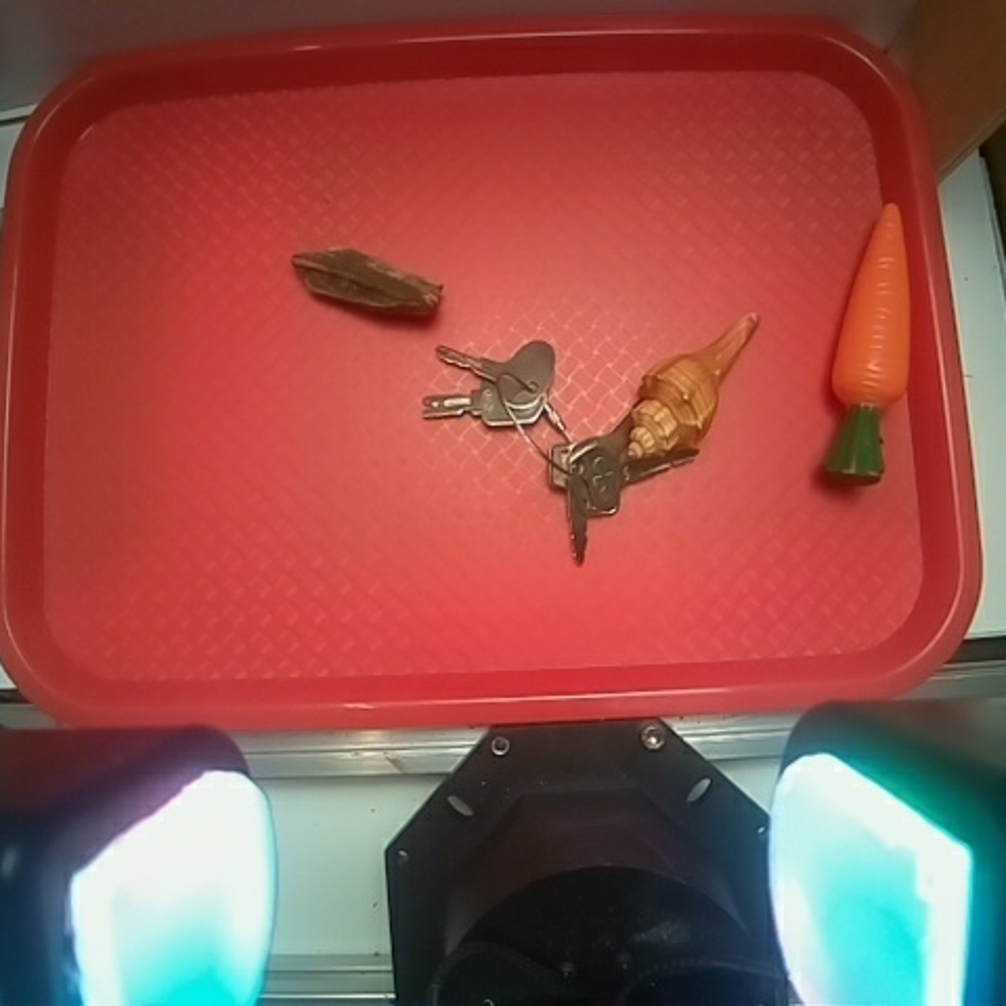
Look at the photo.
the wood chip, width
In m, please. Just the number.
0.024
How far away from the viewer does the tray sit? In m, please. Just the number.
0.299
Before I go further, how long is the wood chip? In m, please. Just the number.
0.070
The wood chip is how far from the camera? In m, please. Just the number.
0.293
